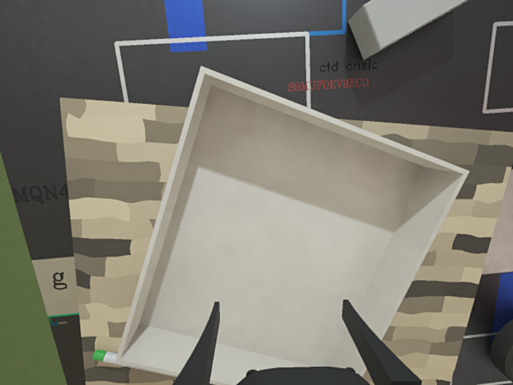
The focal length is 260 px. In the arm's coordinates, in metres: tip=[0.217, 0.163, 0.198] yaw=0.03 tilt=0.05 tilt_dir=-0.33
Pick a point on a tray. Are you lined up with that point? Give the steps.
Tray: at (280, 235)
Going straight down, the gripper lands at: (264, 237)
Error right in the picture: about 0.016 m
Error up in the picture: about 0.002 m
Picture right, in the arm's axes = (cos(yaw), sin(yaw)) = (cos(0.03), sin(0.03)) = (1.000, 0.030)
Picture up, in the arm's axes = (-sin(yaw), cos(yaw)) = (-0.030, 1.000)
Move = error right * picture right + error up * picture up = 0.016 * (1.000, 0.030) + 0.002 * (-0.030, 1.000) = (0.016, 0.002) m
Goal = tip + move = (0.217, 0.163) + (0.016, 0.002) = (0.233, 0.165) m
Length of the move = sqrt(0.016^2 + 0.002^2) = 0.016 m
Lined up (within 0.02 m)? 0.016 < 0.02, so yes
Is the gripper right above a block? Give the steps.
Block: at (394, 21)
Going straight down, the gripper lands at: (264, 237)
Error right in the picture: about 0.099 m
Error up in the picture: about 0.184 m
Picture right, in the arm's axes = (cos(yaw), sin(yaw)) = (cos(0.03), sin(0.03)) = (1.000, 0.030)
Picture up, in the arm's axes = (-sin(yaw), cos(yaw)) = (-0.030, 1.000)
Move = error right * picture right + error up * picture up = 0.099 * (1.000, 0.030) + 0.184 * (-0.030, 1.000) = (0.093, 0.187) m
Goal = tip + move = (0.217, 0.163) + (0.093, 0.187) = (0.310, 0.350) m
Length of the move = sqrt(0.093^2 + 0.187^2) = 0.209 m
Lined up (within 0.02 m)? 0.209 >= 0.02, so no
